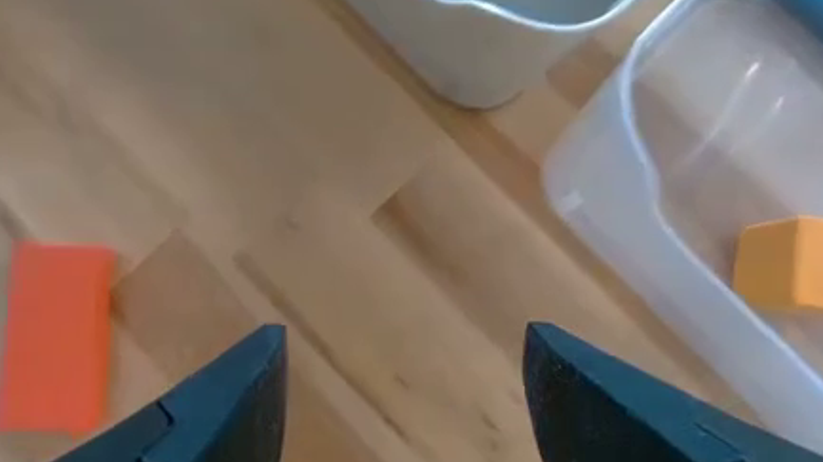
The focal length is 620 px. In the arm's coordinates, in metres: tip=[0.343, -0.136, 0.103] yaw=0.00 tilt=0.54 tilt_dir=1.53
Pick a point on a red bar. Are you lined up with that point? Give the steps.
Red bar: at (54, 335)
Going straight down, the gripper lands at: (375, 351)
Error right in the picture ≈ -0.106 m
Error up in the picture ≈ 0.004 m
Picture right, in the arm's axes = (cos(yaw), sin(yaw)) = (cos(0.00), sin(0.00)) = (1.000, 0.000)
Picture up, in the arm's axes = (-sin(yaw), cos(yaw)) = (0.000, 1.000)
Move = error right · picture right + error up · picture up = -0.106 · (1.000, 0.000) + 0.004 · (0.000, 1.000) = (-0.106, 0.004) m
Target = tip + move = (0.343, -0.136) + (-0.106, 0.004) = (0.237, -0.132) m
Distance to move = √((-0.106)² + 0.004²) = 0.106 m
Lined up (within 0.02 m)? 0.106 ≥ 0.02, so no
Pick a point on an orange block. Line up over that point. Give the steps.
Orange block: at (812, 267)
Going straight down, the gripper lands at: (375, 351)
Error right in the picture ≈ 0.140 m
Error up in the picture ≈ 0.028 m
Picture right, in the arm's axes = (cos(yaw), sin(yaw)) = (cos(0.00), sin(0.00)) = (1.000, 0.000)
Picture up, in the arm's axes = (-sin(yaw), cos(yaw)) = (0.000, 1.000)
Move = error right · picture right + error up · picture up = 0.140 · (1.000, 0.000) + 0.028 · (0.000, 1.000) = (0.140, 0.028) m
Target = tip + move = (0.343, -0.136) + (0.140, 0.028) = (0.483, -0.108) m
Distance to move = √(0.140² + 0.028²) = 0.143 m
Lined up to begin with (within 0.02 m)? 0.143 ≥ 0.02, so no
